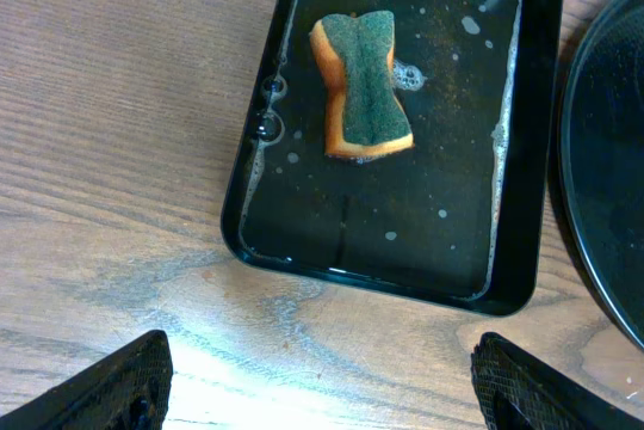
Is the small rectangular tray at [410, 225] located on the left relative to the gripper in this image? nope
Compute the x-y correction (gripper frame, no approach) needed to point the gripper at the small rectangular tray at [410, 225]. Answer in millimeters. right: 59 / down: 47
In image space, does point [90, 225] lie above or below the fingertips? above
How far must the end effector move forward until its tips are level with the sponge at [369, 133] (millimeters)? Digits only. 165
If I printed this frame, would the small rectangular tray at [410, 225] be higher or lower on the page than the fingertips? higher
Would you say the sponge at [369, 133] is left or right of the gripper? right
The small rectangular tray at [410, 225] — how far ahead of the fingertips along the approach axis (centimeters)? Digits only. 15.9
